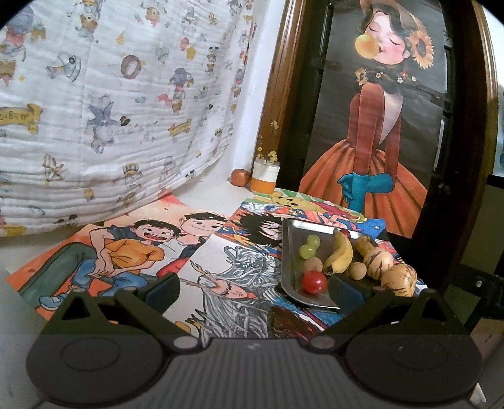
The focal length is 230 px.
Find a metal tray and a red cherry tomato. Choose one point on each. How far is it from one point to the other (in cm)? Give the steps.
Metal tray: at (294, 230), depth ≈ 47.1 cm
Red cherry tomato: at (314, 283), depth ≈ 25.6 cm
Offset across the image ≈ 5.1 cm
Depth offset = 47.1 - 25.6 = 21.5 cm
Straight-line distance = √(offset across the image² + depth offset²) = √(5.1² + 21.5²) = 22.1 cm
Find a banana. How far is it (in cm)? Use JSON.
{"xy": [340, 259], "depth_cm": 30.4}
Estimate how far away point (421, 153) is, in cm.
81.1
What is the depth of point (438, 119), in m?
0.740
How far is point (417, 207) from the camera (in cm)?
87.8
